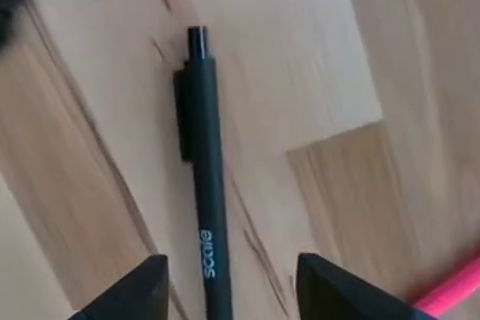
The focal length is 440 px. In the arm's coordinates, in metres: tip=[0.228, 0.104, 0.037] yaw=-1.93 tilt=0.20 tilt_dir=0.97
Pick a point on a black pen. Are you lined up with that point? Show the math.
Black pen: pixel (207, 216)
Spot straight below the gripper: (253, 208)
Error right in the image: about -0.015 m
Error up in the image: about -0.002 m
Image right, in the arm's axes = (cos(yaw), sin(yaw)) = (cos(-1.93), sin(-1.93)) = (-0.352, -0.936)
Image up, in the arm's axes = (-sin(yaw), cos(yaw)) = (0.936, -0.352)
Move = error right * image right + error up * image up = -0.015 * (-0.352, -0.936) + (-0.002) * (0.936, -0.352) = (0.003, 0.015) m
Target = tip + move = (0.228, 0.104) + (0.003, 0.015) = (0.231, 0.119) m
Length of the move = sqrt(0.003^2 + 0.015^2) = 0.015 m
Lined up (within 0.02 m)? 0.015 < 0.02, so yes
